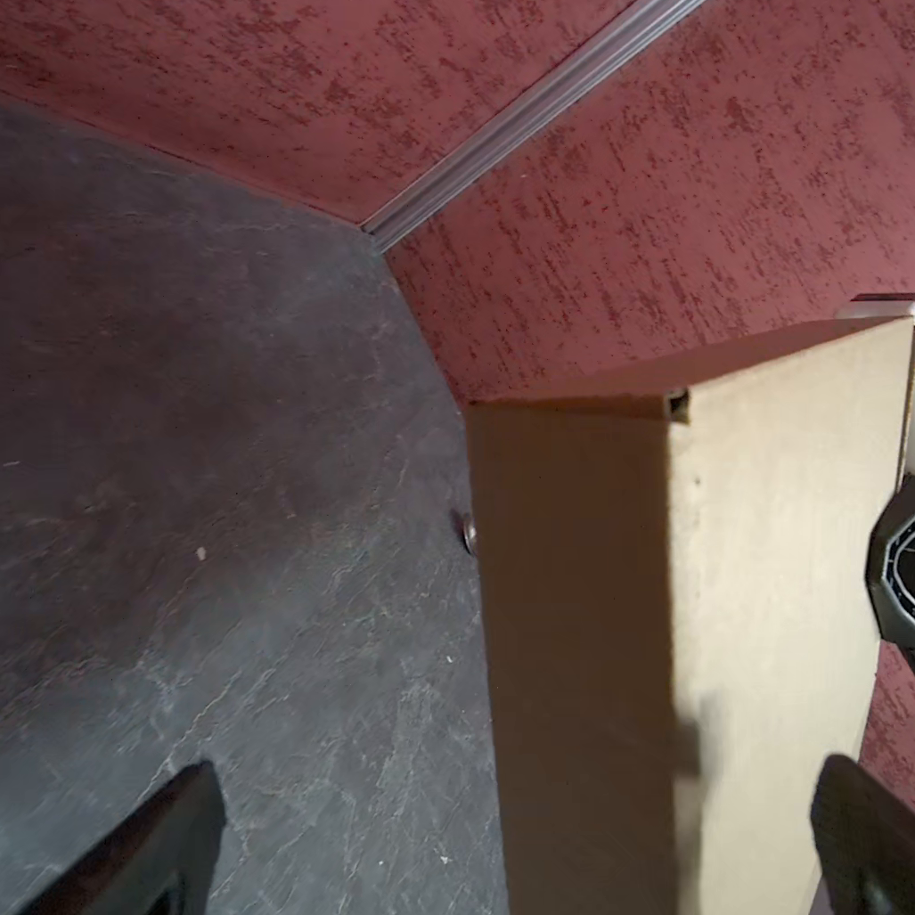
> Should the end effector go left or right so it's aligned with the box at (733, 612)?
right
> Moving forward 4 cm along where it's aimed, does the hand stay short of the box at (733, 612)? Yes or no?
no
